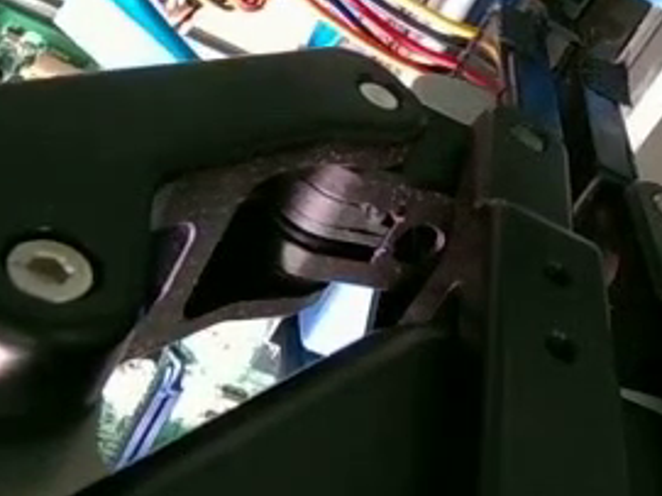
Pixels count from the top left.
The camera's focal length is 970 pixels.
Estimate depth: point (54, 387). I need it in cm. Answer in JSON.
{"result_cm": 7.3}
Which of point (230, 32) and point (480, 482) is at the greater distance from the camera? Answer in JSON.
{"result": "point (230, 32)"}
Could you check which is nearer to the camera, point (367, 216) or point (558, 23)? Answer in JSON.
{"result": "point (367, 216)"}
